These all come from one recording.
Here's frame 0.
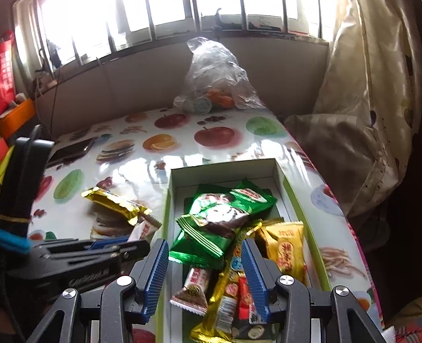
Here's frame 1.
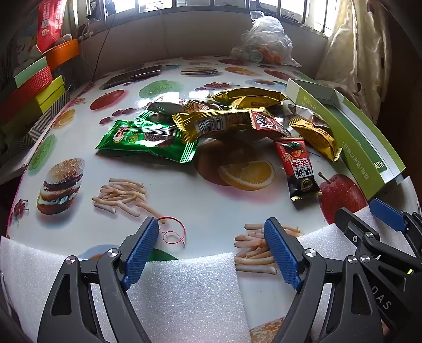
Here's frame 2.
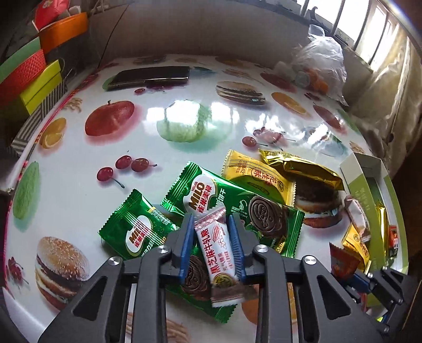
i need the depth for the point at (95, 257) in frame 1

The camera is 99 mm from the point at (95, 257) in frame 1.

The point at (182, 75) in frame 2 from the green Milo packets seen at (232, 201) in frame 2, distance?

roughly 251 mm

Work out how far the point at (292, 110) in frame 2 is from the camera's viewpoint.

The point at (292, 110) in frame 2 sits about 260 mm away.

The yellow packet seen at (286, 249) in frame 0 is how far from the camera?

The yellow packet seen at (286, 249) in frame 0 sits about 145 mm away.

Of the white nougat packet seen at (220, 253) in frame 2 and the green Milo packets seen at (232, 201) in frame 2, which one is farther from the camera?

The green Milo packets, it's more distant.

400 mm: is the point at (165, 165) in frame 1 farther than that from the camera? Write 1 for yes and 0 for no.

0

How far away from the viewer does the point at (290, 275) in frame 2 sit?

The depth is 62 mm.

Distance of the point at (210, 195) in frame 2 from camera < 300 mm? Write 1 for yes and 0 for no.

1

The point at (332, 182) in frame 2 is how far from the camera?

162 mm or so.

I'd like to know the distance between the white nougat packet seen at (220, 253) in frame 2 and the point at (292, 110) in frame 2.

284 mm

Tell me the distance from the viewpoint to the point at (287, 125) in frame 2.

It's roughly 230 mm from the lens.

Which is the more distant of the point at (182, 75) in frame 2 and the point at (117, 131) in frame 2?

The point at (182, 75) in frame 2, I'd say.

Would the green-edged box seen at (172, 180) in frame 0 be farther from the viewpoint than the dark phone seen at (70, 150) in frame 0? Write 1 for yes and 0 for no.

0

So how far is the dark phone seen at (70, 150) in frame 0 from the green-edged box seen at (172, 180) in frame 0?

Approximately 377 mm.

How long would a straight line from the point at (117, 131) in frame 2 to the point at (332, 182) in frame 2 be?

Looks like 283 mm.

